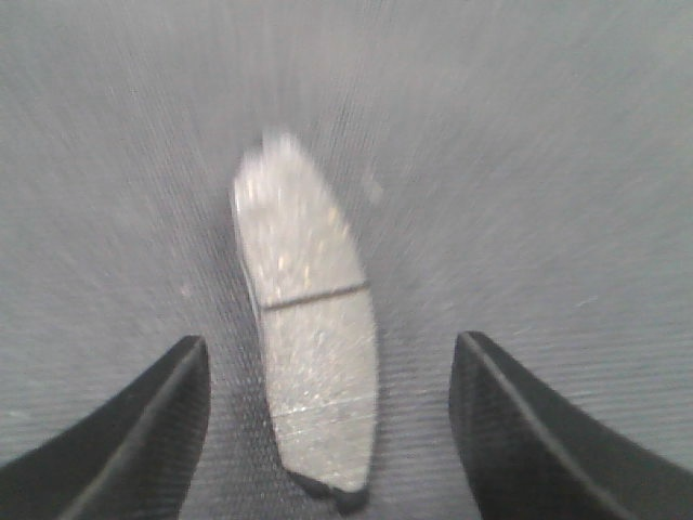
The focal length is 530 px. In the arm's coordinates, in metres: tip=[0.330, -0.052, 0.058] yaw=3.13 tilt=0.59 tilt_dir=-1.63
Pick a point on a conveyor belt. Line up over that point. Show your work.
Conveyor belt: pixel (541, 163)
Spot straight below the gripper: (327, 365)
Gap right in the image ≈ 0.077 m
Gap up in the image ≈ 0.070 m
Image right, in the arm's axes = (cos(yaw), sin(yaw)) = (cos(3.13), sin(3.13)) = (-1.000, 0.012)
Image up, in the arm's axes = (-sin(yaw), cos(yaw)) = (-0.012, -1.000)
Move = gap right × image right + gap up × image up = 0.077 × (-1.000, 0.012) + 0.070 × (-0.012, -1.000) = (-0.078, -0.069) m
Goal = tip + move = (0.330, -0.052) + (-0.078, -0.069) = (0.252, -0.121) m
Length of the move = √((-0.078)² + (-0.069)²) = 0.104 m
Lined up before the move (within 0.02 m)? 0.104 ≥ 0.02, so no
